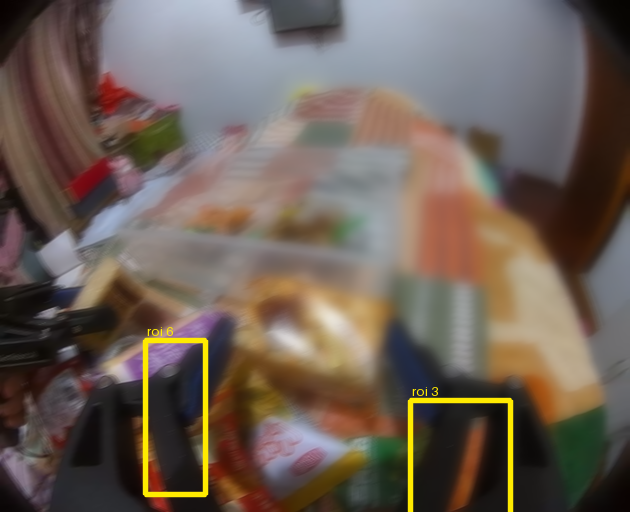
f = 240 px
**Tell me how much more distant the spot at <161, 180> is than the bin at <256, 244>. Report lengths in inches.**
27.1

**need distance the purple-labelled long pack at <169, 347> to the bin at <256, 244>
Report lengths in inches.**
3.4

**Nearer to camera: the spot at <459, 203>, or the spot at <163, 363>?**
spot at <163, 363>

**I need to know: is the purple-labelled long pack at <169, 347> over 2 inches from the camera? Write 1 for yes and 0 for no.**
1

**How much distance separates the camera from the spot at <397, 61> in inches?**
39.1

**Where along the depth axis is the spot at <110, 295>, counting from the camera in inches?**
5.4

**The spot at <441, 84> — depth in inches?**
40.1

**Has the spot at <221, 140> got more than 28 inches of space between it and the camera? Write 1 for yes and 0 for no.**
1

